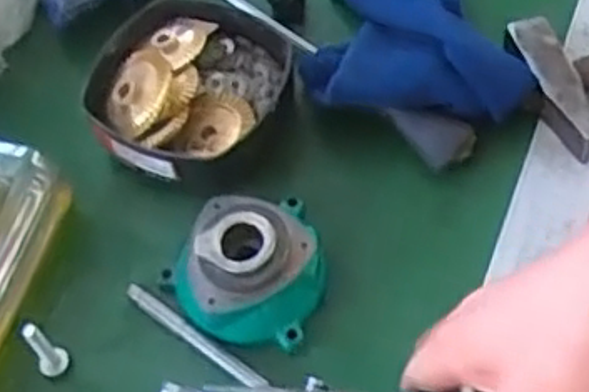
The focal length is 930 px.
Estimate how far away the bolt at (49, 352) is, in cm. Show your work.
Endpoints: (30, 322), (59, 379)
Actual span ≈ 3.9 cm
Apparent span = √((59 - 30)² + (379 - 322)²) = 64 px
Distance from the camera = focal length · actual span / apparent span = 930 · 3.9 / 64 = 56.7 cm
